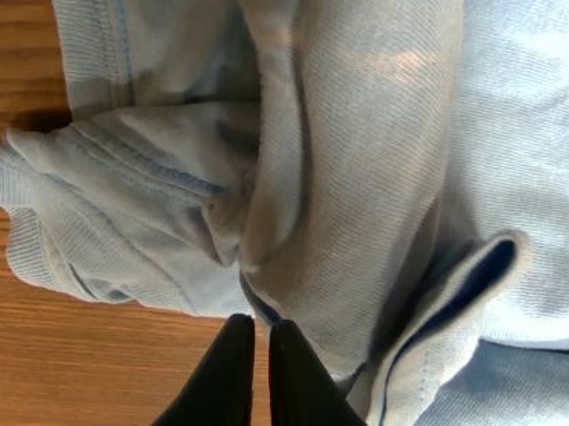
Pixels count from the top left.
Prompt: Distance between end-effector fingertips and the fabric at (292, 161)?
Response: 1.5 inches

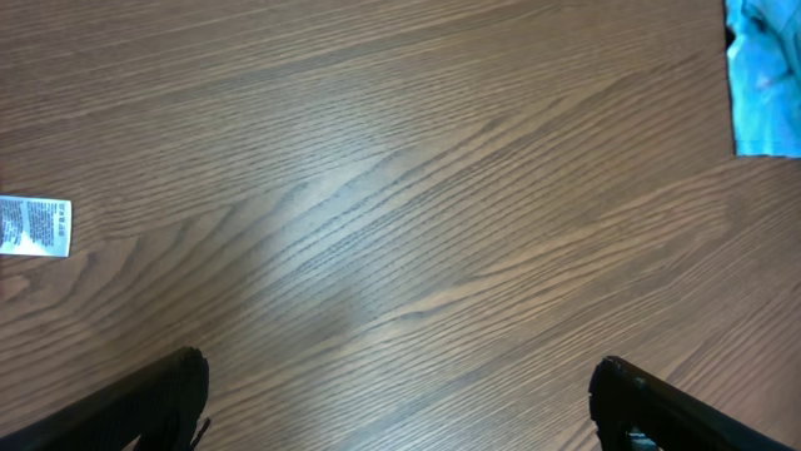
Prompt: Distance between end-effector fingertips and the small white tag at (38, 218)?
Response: 11.2 inches

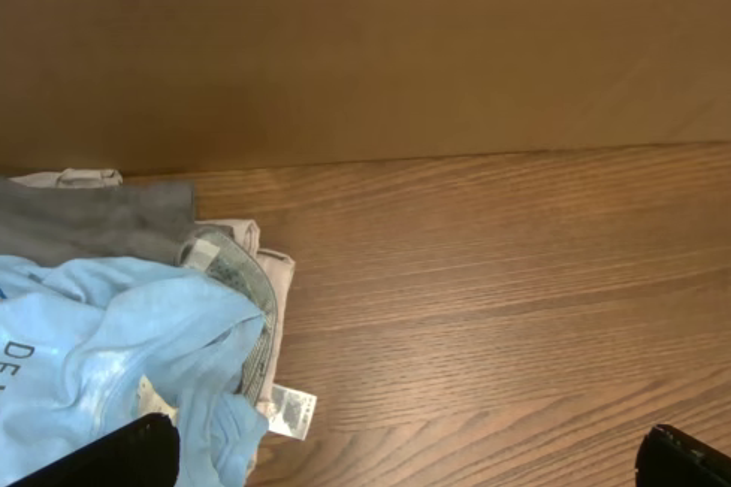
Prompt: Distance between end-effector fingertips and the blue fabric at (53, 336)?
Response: 11.0 inches

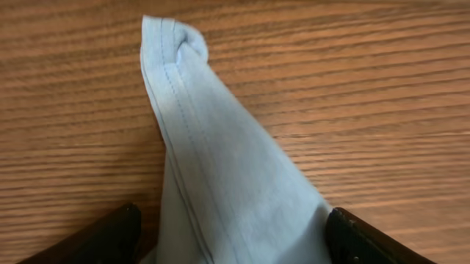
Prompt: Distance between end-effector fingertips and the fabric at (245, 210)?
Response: 0.5 inches

